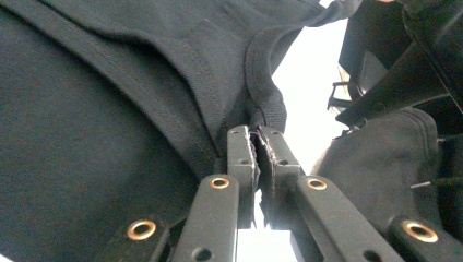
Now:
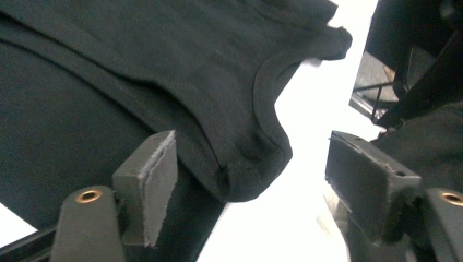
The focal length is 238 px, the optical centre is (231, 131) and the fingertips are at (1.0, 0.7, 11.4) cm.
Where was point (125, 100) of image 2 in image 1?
[101, 64]
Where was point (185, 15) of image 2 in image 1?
out of view
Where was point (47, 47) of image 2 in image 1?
out of view
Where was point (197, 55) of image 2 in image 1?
[184, 18]
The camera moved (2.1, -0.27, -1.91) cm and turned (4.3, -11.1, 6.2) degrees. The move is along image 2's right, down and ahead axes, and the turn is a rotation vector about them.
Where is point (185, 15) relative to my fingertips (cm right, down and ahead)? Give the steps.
Same point in image 1: out of view, so can't triangulate
Depth by eye ≈ 20.3 cm
Right of the camera = (x - centre x) * depth / focal length = (185 - 231) * 20.3 / 238 = -3.9 cm
Down from the camera = (y - centre y) * depth / focal length = (15 - 131) * 20.3 / 238 = -9.9 cm
From the fingertips = (right, down, depth) - fingertips = (-3.9, -9.9, 20.3) - (1.0, 0.7, 11.4) = (-4.9, -10.6, 8.9) cm
Is that point where the fingertips would close? no
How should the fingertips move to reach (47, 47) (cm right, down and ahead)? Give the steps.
Same point in image 1: out of view, so can't triangulate
Depth by eye ≈ 14.7 cm
Right of the camera = (x - centre x) * depth / focal length = (47 - 231) * 14.7 / 238 = -11.4 cm
Down from the camera = (y - centre y) * depth / focal length = (47 - 131) * 14.7 / 238 = -5.2 cm
From the fingertips = (right, down, depth) - fingertips = (-11.4, -5.2, 14.7) - (1.0, 0.7, 11.4) = (-12.4, -5.9, 3.3) cm
Is that point where the fingertips would close? no
